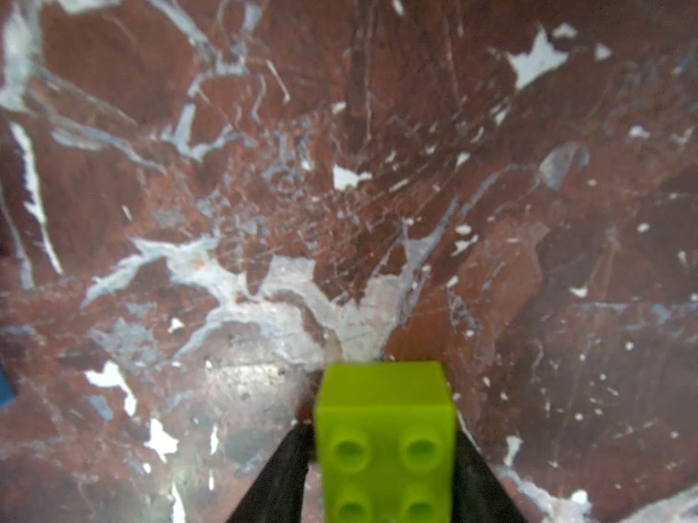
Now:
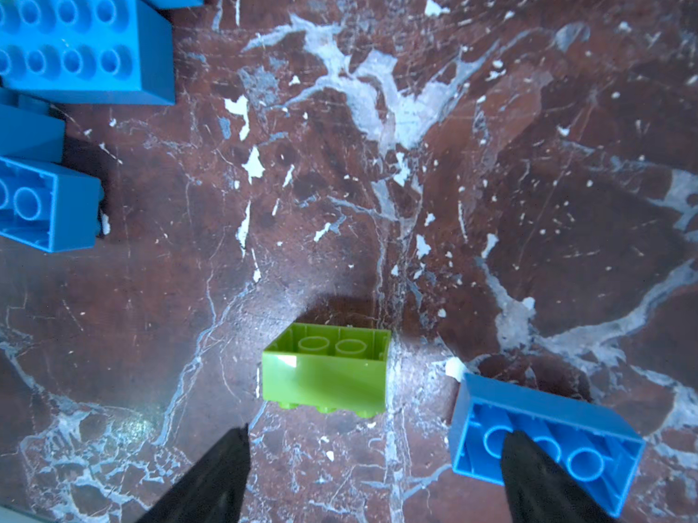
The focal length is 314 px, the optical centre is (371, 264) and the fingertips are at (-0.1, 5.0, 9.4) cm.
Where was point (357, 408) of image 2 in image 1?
out of view
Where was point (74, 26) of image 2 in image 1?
out of view
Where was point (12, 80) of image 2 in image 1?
out of view
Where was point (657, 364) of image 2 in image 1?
out of view
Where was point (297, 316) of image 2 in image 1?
out of view
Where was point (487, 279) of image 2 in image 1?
[519, 487]
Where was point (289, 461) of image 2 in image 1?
out of view
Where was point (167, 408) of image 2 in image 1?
out of view
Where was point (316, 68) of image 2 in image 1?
[200, 301]
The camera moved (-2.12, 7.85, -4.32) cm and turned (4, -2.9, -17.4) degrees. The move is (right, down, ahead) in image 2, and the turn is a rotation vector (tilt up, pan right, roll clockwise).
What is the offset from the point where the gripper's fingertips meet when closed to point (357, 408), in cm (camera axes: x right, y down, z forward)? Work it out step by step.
Same point in image 1: out of view, so can't triangulate
Depth by eye ≈ 11.8 cm
Right of the camera ≈ -0.5 cm
Down from the camera ≈ 5.1 cm
From the fingertips = (right, down, depth) − fingertips = (-0.5, 5.1, 11.8) − (-0.1, 5.0, 9.4) = (-0.4, 0.1, 2.4) cm
Would closing now pinch that exact spot? no
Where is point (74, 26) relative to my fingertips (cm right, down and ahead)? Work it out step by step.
Same point in image 1: out of view, so can't triangulate
Depth by eye ≈ 11.8 cm
Right of the camera ≈ -11.1 cm
Down from the camera ≈ -8.4 cm
From the fingertips = (right, down, depth) − fingertips = (-11.1, -8.4, 11.8) − (-0.1, 5.0, 9.4) = (-11.0, -13.4, 2.4) cm
Would closing now pinch that exact spot? no
